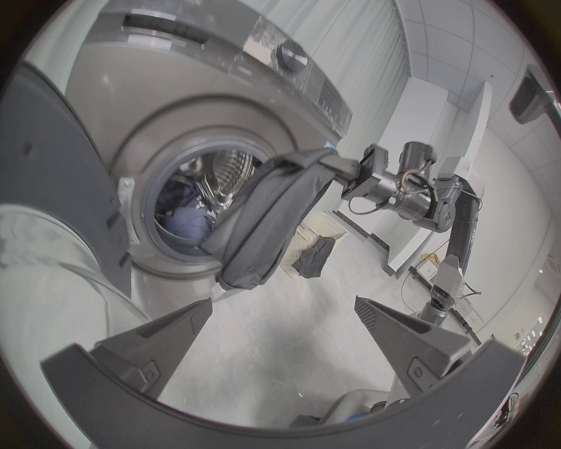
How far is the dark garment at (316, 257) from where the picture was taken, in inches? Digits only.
29.1
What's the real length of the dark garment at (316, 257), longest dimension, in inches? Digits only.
9.2
